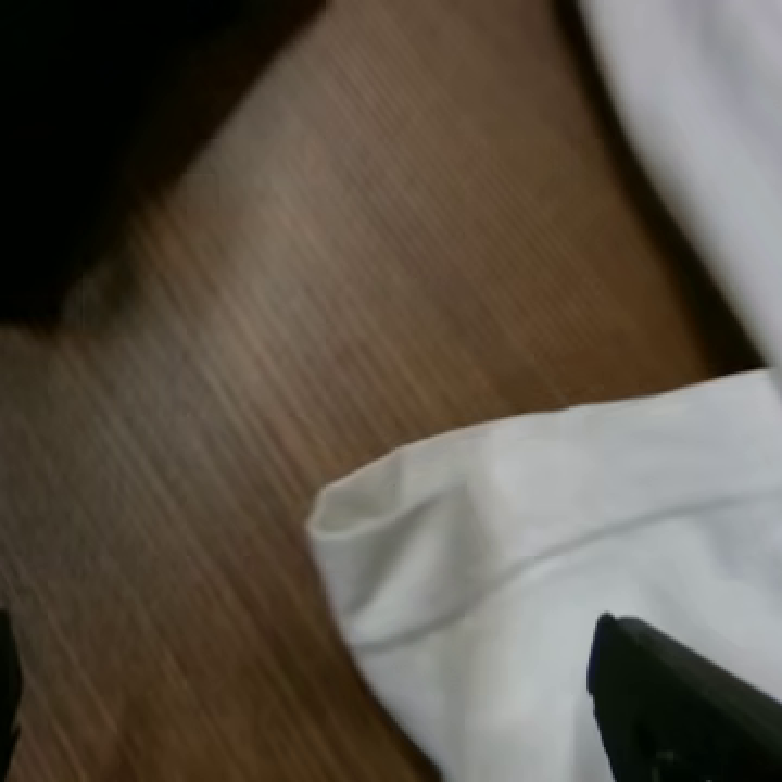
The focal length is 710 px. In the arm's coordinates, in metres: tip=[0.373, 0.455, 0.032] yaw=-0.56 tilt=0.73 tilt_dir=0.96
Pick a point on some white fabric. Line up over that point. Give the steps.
White fabric: at (641, 509)
Going straight down, the gripper lands at: (309, 634)
Offset right in the picture ≈ 0.060 m
Offset up in the picture ≈ 0.022 m
Picture right, in the arm's axes = (cos(yaw), sin(yaw)) = (cos(-0.56), sin(-0.56)) = (0.847, -0.531)
Picture up, in the arm's axes = (-sin(yaw), cos(yaw)) = (0.531, 0.847)
Move = offset right * picture right + offset up * picture up = 0.060 * (0.847, -0.531) + 0.022 * (0.531, 0.847) = (0.063, -0.013) m
Target = tip + move = (0.373, 0.455) + (0.063, -0.013) = (0.436, 0.442) m
Distance to move = sqrt(0.063^2 + (-0.013)^2) = 0.064 m
Lined up to begin with (within 0.02 m)? 0.064 >= 0.02, so no
